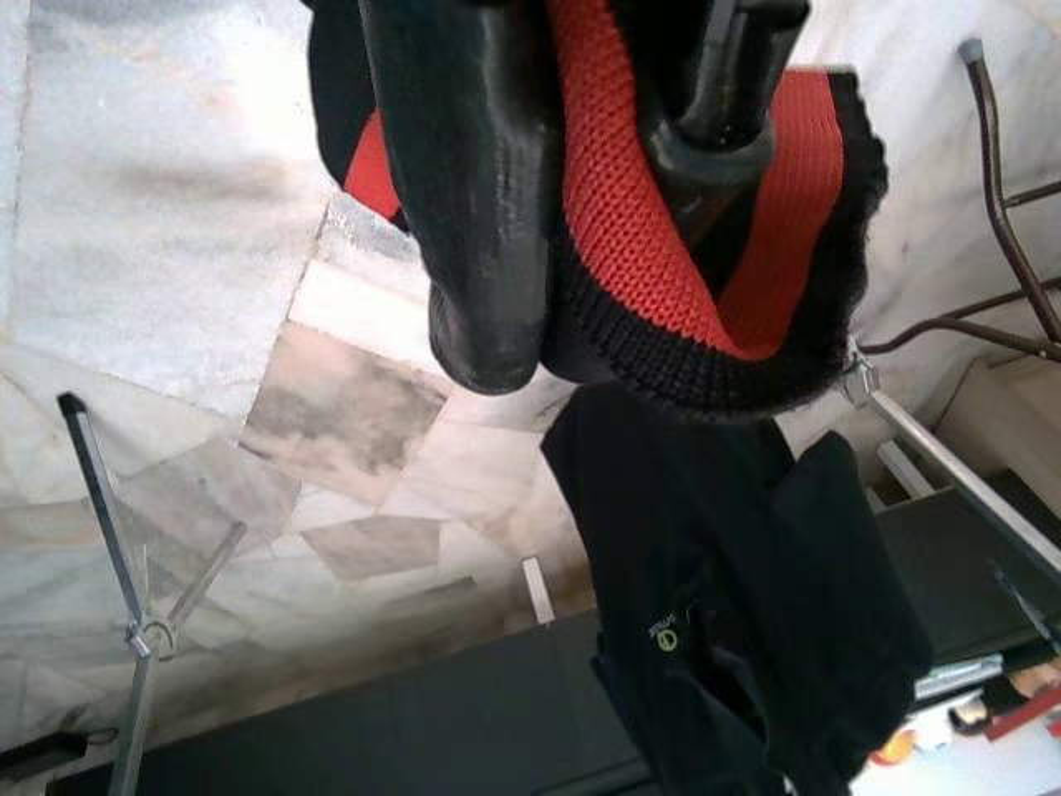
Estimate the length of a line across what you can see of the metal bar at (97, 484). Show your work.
True size ≈ 35.5 cm
Edges: (68, 394), (143, 622)
Size in pixels = √((143 − 68)² + (622 − 394)²) = 240 px
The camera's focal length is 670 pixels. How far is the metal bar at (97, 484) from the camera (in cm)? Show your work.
Depth = focal length × true size ÷ size in pixels = 670 × 35.5 ÷ 240 = 99.1 cm
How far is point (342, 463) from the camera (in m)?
1.257
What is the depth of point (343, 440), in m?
1.209
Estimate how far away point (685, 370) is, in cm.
6.2
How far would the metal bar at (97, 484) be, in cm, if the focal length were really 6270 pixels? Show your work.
Depth = focal length × true size ÷ size in pixels = 6270 × 35.5 ÷ 240 = 927.4 cm
